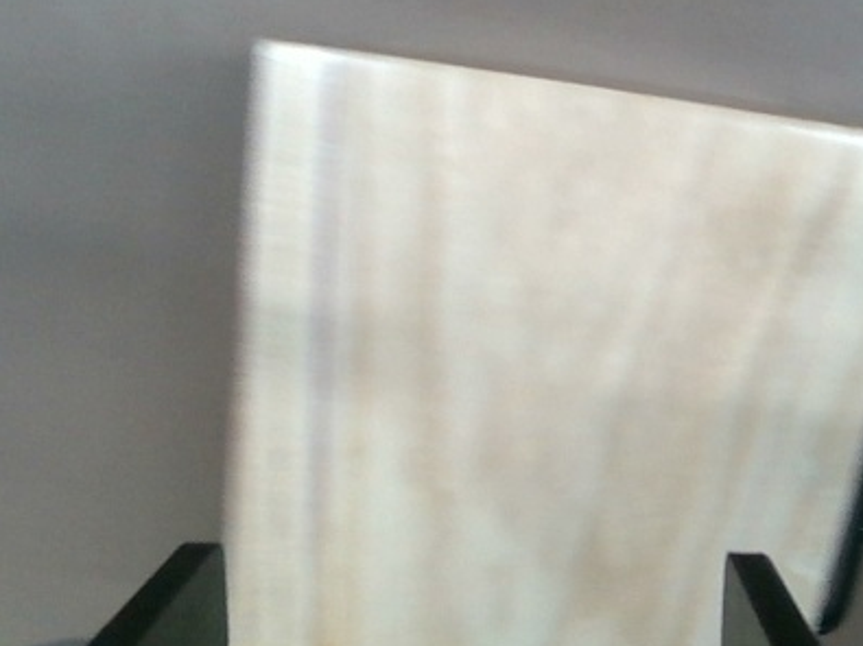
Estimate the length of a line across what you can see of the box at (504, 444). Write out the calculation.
Real size ~ 26.1 cm
Endpoints: (234, 406), (852, 494)
Size in the image = sqrt((852 - 234)**2 + (494 - 406)**2) = 624 px
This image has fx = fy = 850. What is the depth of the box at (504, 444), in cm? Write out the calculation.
Distance = focal length * real size / size in the image = 850 * 26.1 / 624 = 35.6 cm
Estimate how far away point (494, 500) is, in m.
0.359
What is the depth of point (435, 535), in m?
0.364
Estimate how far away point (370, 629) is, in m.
0.378
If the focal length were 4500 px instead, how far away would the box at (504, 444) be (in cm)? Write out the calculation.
Distance = focal length * real size / size in the image = 4500 * 26.1 / 624 = 188.2 cm
